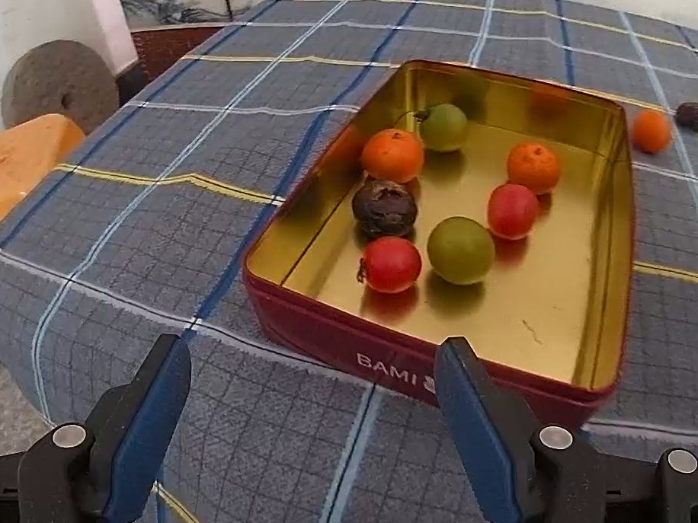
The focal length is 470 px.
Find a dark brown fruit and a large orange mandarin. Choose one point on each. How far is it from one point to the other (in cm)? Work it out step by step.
Dark brown fruit: at (385, 211), depth: about 26.7 cm
Large orange mandarin: at (652, 129), depth: about 29.3 cm
Difference in the image plane: about 23.7 cm
Depth difference = 29.3 - 26.7 = 2.6 cm
Total distance = sqrt(difference in the image plane^2 + depth difference^2) = sqrt(23.7^2 + 2.6^2) = 23.8 cm
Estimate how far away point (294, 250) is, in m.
0.265
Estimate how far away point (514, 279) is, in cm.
24.6
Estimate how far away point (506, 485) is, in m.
0.064
